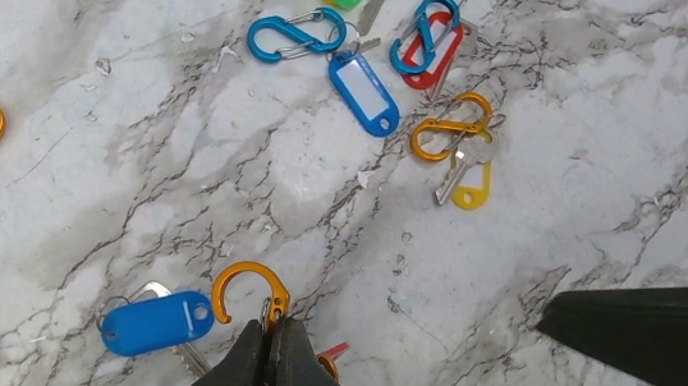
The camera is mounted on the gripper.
- the blue-framed tag at (353, 77) tip-to-tip length: 2 inches
- the red tag at (418, 82) depth: 10 inches
- the blue clip at (308, 44) maximum length: 2 inches
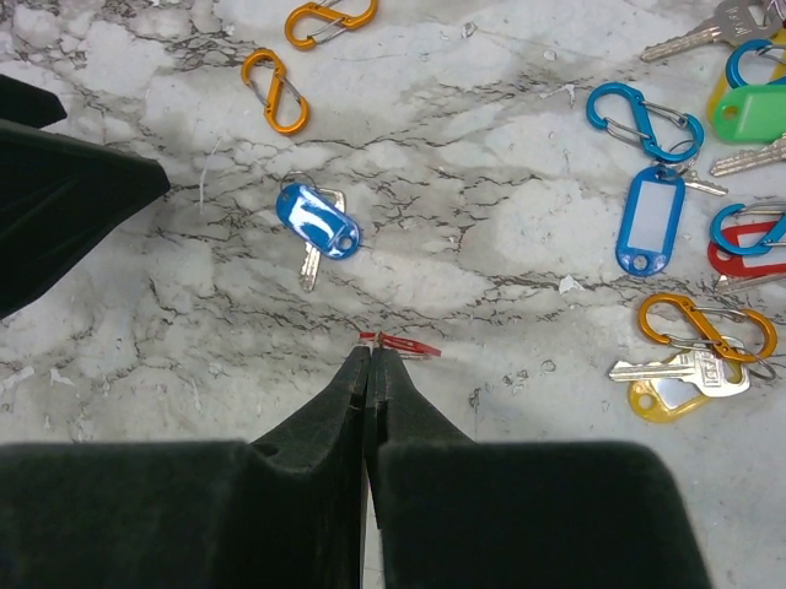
- the blue tag at (653, 207) tip-to-tip length: 2 inches
- the red tag at (746, 266) depth: 8 inches
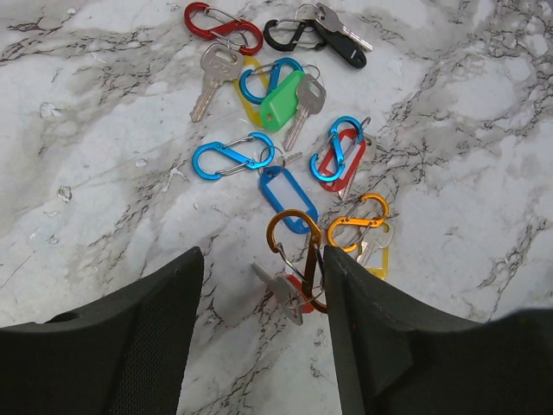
- the red tag at (339, 185) depth: 9 inches
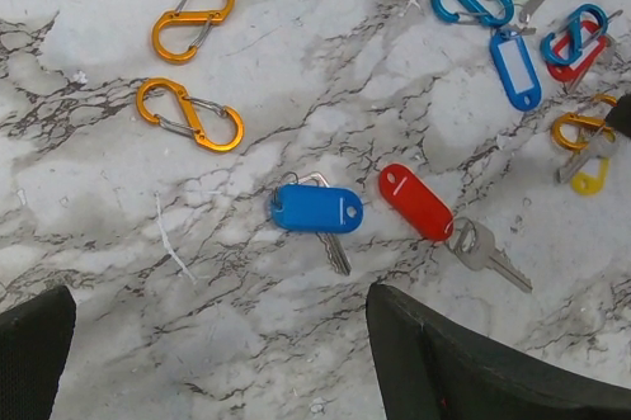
- the red-tagged key at (401, 189) depth: 10 inches
